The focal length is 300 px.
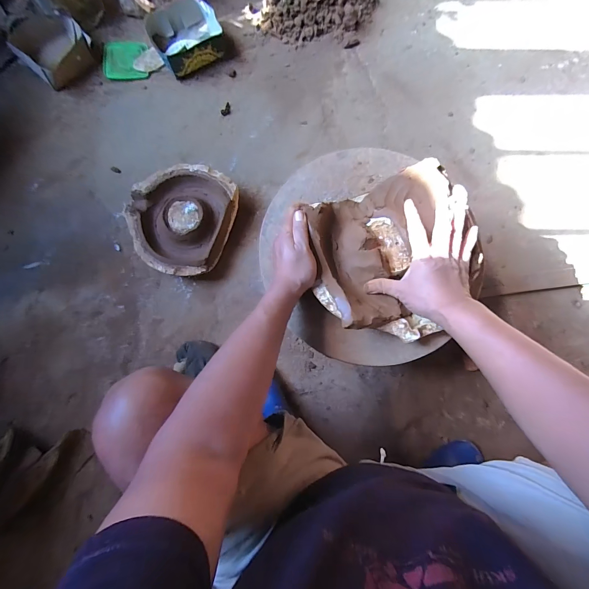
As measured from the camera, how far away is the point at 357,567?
0.221 metres

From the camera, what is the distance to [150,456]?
26.9cm

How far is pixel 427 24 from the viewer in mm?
976

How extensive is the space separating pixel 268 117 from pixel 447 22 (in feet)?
2.305

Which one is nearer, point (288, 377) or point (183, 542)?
point (183, 542)

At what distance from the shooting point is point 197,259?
77.2 centimetres

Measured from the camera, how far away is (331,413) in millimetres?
744

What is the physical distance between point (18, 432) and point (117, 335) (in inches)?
11.53

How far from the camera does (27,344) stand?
74.9 centimetres

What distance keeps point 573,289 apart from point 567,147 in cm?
49.5

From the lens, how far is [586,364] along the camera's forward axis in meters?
0.751

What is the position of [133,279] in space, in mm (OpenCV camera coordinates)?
(-436, -41, 803)

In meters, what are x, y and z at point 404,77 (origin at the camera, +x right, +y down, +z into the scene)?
(0.348, -0.685, 0.938)

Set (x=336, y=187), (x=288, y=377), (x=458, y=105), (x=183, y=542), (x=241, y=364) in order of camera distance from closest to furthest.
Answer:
(x=183, y=542) < (x=241, y=364) < (x=336, y=187) < (x=288, y=377) < (x=458, y=105)

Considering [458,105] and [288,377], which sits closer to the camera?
[288,377]

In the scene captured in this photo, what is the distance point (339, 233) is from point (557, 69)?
1090 millimetres

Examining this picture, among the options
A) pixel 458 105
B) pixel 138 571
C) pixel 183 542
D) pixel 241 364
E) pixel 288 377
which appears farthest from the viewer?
pixel 458 105

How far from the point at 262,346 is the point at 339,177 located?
1.198 ft

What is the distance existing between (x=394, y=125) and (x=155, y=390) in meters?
0.967

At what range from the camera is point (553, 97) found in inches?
34.93

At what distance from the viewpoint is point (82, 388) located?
74.5 centimetres

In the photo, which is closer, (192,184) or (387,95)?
(192,184)

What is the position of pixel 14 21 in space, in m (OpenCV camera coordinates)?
(-0.848, -0.827, 0.899)
